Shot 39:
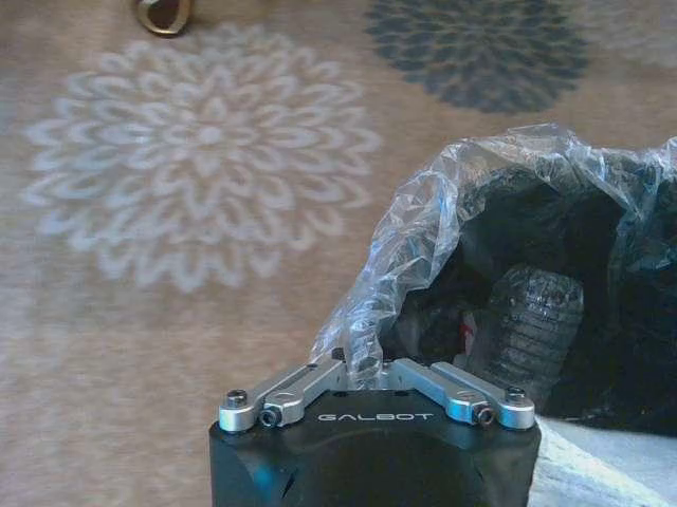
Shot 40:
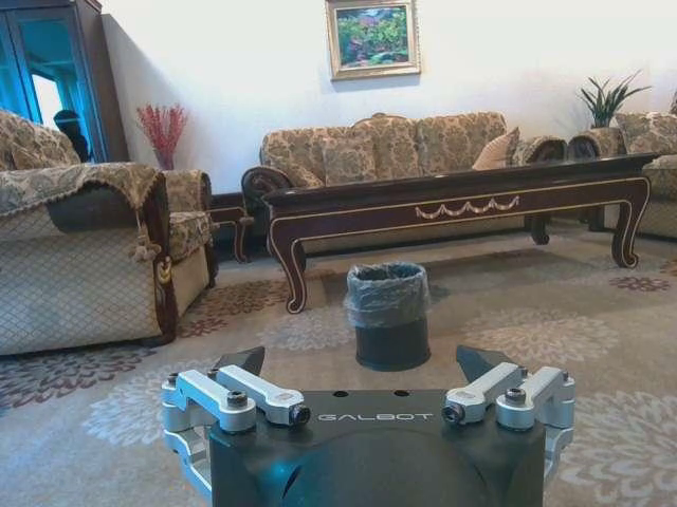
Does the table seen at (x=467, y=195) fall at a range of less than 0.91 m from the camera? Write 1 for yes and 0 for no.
0
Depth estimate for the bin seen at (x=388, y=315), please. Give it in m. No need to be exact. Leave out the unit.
1.14
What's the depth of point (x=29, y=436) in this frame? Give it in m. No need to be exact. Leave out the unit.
1.03
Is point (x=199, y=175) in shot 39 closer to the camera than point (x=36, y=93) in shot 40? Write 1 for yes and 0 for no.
1
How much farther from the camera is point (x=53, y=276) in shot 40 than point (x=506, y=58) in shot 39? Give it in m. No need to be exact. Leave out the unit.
0.77
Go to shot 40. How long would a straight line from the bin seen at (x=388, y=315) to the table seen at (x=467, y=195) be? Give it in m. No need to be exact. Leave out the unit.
0.85
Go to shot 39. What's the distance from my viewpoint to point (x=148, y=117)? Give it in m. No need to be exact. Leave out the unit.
0.56
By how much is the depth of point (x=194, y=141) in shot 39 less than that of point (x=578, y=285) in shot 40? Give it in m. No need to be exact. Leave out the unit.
1.19
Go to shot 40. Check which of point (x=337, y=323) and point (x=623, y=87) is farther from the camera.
point (x=623, y=87)
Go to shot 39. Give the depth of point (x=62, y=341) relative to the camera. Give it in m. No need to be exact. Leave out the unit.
0.43
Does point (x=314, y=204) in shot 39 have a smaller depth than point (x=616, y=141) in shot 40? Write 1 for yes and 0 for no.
1
